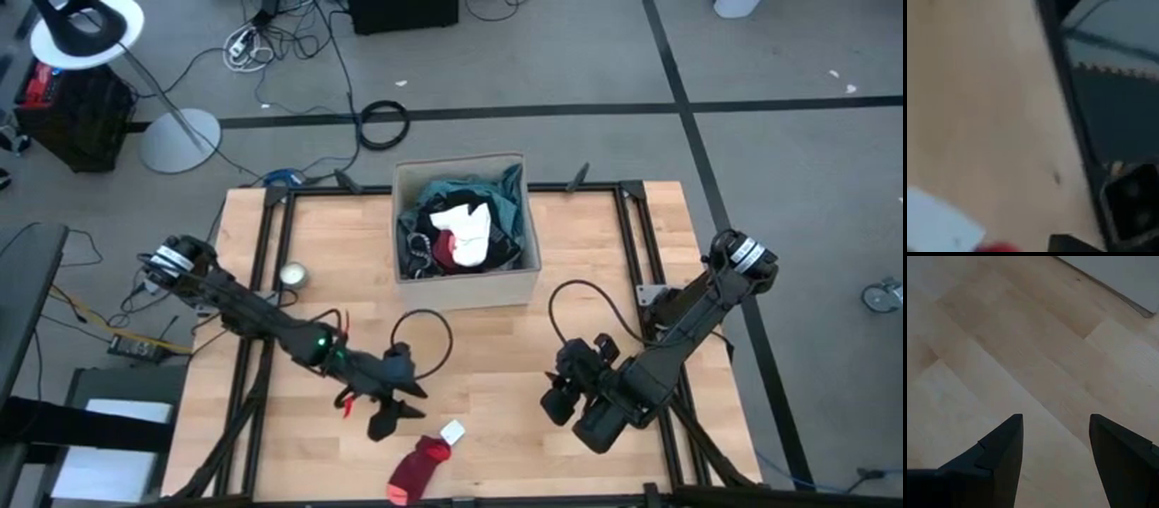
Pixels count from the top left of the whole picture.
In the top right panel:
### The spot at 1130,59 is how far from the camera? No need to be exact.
202cm

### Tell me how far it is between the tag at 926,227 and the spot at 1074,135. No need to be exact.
15cm

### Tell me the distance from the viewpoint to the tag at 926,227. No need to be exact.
22cm

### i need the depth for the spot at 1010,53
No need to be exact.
35cm

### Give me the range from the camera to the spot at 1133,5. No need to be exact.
231cm

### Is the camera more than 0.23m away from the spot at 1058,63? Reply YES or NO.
YES

